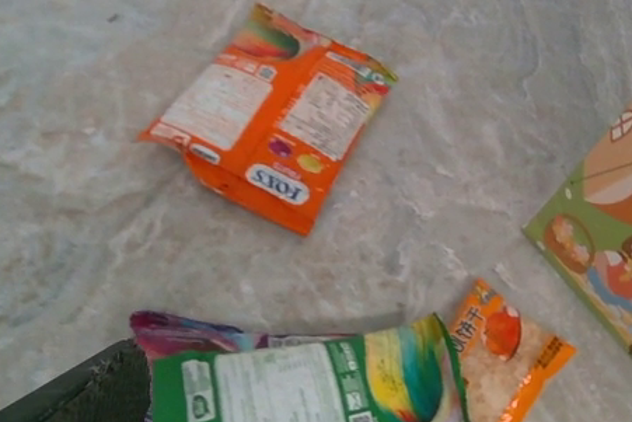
If the small orange packet at (507, 359) were slid straight toward the green packet at (311, 415), would it move right or left across the image? left
To give the green packet at (311, 415) more sideways clearance from the small orange packet at (507, 359), which way should the green packet at (311, 415) be slid in the image, right or left? left
If the green packet at (311, 415) and the orange-white packet at (269, 114) were lined up directly in front of the lens without changing how far each is from it, which would be at least partly hidden, the green packet at (311, 415) or the orange-white packet at (269, 114)? the orange-white packet
If you moved straight from the lens to each object at the same pace, which trip, to the orange-white packet at (269, 114) or the green packet at (311, 415), would be slower? the orange-white packet
